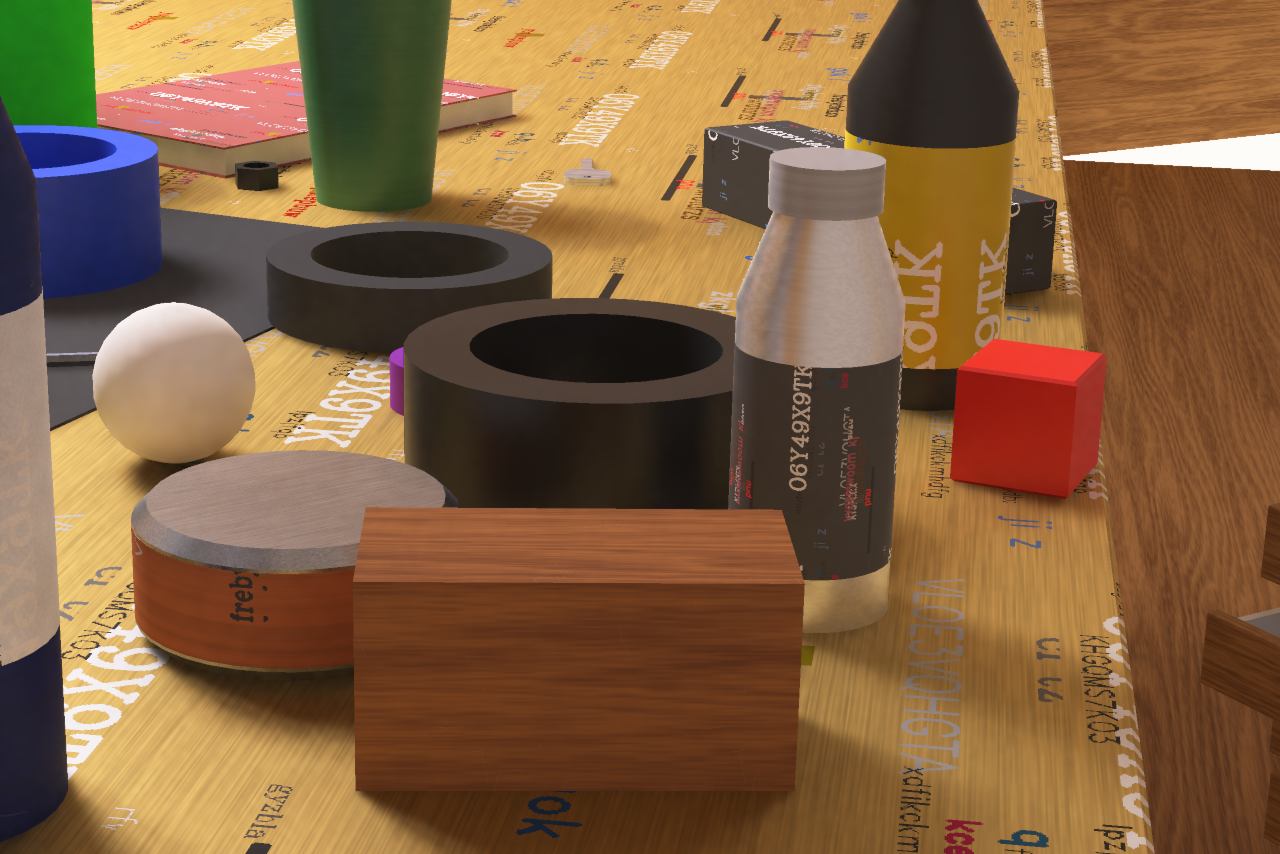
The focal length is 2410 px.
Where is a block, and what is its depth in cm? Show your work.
Position in the image: (576, 650)
Endpoints: (354, 649), (801, 649)
Span in pixels = 801 - 354 = 447 px
True span: about 9.9 cm
Distance = focal length * true span / span in pixels = 2410 * 9.9 / 447 = 53.4 cm
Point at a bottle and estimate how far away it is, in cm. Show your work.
Position in the image: (822, 380)
Endpoints: (803, 632), (829, 147)
Span in pixels = sqrt((829 - 803)^2 + (632 - 147)^2) = 486 px
True span: about 12.8 cm
Distance = focal length * true span / span in pixels = 2410 * 12.8 / 486 = 63.5 cm
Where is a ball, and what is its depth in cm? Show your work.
Position in the image: (173, 383)
Endpoints: (116, 326), (230, 440)
Span in pixels = sqrt((230 - 116)^2 + (440 - 326)^2) = 161 px
True span: about 4.9 cm
Distance = focal length * true span / span in pixels = 2410 * 4.9 / 161 = 73.3 cm
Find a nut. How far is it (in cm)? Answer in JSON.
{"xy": [256, 175], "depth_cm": 113.6}
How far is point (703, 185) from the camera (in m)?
1.126
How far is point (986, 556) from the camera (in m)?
0.695
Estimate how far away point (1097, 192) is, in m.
4.951
